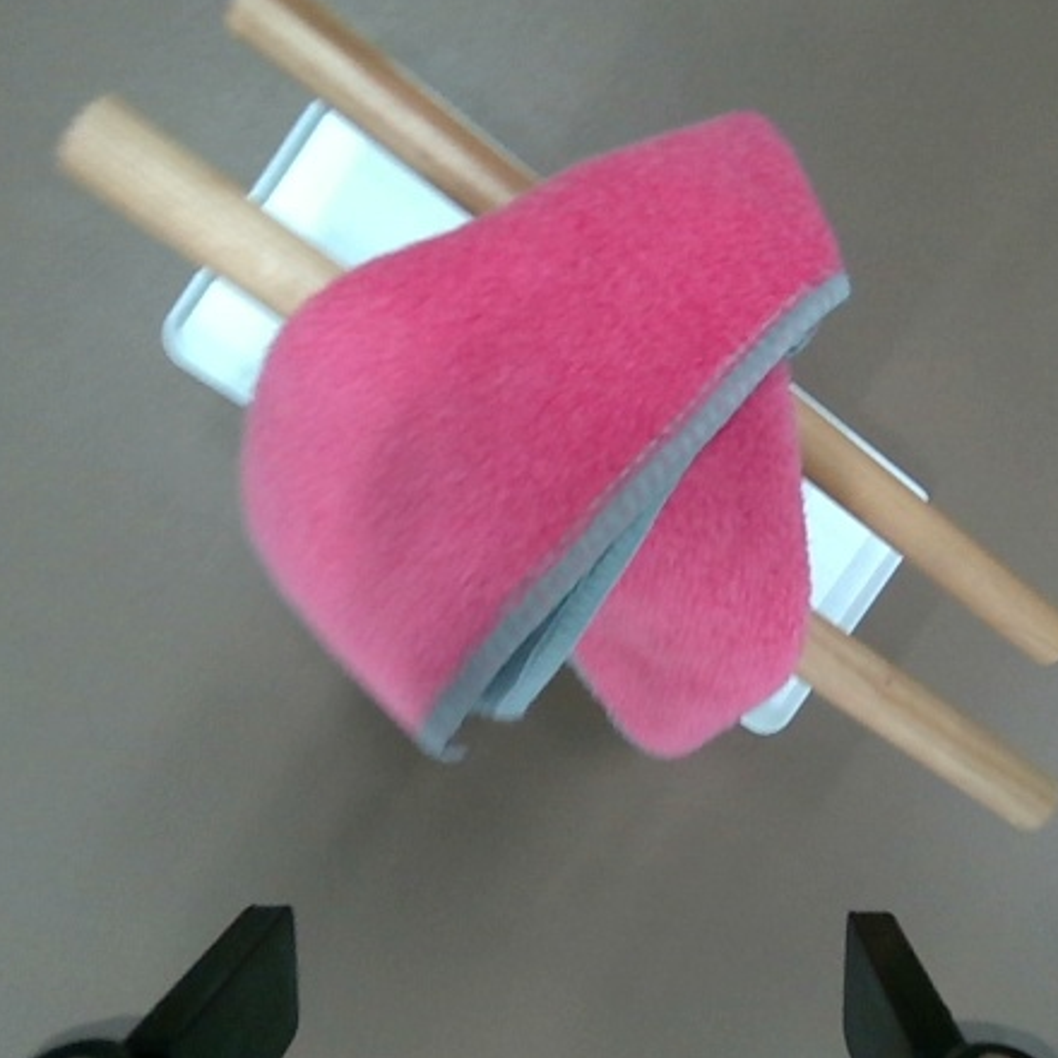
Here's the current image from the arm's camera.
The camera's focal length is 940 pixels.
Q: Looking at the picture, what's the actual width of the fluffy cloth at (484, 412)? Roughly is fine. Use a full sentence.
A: The span of the fluffy cloth at (484, 412) from edge to edge is 11 cm.
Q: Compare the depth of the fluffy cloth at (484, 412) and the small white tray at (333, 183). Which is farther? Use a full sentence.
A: Looking at the fluffy cloth at (484, 412) and the small white tray at (333, 183), the one further back is the small white tray.
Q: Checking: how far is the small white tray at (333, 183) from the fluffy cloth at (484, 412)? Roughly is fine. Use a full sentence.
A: The distance from the small white tray at (333, 183) to the fluffy cloth at (484, 412) is 16 cm.
